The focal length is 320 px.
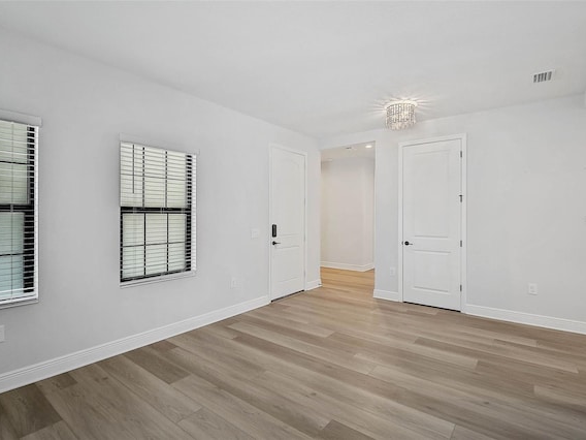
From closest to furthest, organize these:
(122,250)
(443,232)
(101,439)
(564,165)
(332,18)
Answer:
1. (101,439)
2. (332,18)
3. (122,250)
4. (564,165)
5. (443,232)

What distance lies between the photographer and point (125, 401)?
2209 millimetres

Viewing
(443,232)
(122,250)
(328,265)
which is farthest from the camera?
(328,265)

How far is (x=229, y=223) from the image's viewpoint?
404cm

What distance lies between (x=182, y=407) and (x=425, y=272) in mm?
3575

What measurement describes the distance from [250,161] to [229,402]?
294cm

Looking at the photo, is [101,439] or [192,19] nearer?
[101,439]

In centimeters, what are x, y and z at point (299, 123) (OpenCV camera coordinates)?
(10, -140, 467)

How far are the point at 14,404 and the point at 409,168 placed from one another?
4.77 m

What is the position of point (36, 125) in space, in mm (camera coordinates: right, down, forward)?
(-1951, -718, 2444)

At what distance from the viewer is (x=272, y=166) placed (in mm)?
4709

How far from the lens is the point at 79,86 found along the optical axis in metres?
2.70

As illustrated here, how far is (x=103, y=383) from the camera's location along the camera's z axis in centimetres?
243

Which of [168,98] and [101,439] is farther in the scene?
[168,98]

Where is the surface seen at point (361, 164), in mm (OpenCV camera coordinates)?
(1586, -1279, 7495)

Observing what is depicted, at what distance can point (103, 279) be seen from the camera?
9.38 ft

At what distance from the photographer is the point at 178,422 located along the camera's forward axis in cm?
199

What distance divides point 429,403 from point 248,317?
7.72 ft

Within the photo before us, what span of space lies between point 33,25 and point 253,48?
1.55m

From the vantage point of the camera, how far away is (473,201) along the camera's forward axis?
4.17 meters

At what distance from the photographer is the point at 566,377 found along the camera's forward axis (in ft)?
8.35

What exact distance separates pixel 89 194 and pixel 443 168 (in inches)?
163

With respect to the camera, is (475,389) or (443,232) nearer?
(475,389)
